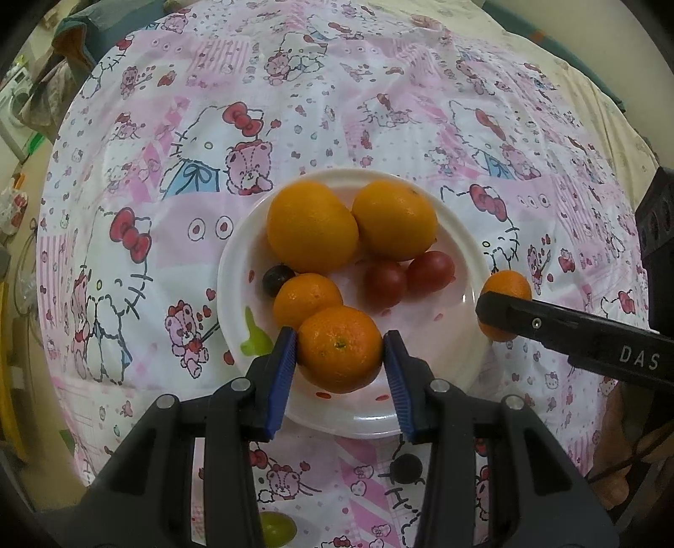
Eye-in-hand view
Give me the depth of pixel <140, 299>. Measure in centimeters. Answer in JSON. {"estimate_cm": 14.2}
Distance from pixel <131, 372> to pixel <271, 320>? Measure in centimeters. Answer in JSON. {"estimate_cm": 10.9}
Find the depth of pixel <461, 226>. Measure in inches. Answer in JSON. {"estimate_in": 7.8}
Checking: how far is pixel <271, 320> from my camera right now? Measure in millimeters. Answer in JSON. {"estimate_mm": 165}
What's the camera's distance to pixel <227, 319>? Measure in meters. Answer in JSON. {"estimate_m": 0.142}
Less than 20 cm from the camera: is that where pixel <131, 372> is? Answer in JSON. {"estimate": true}
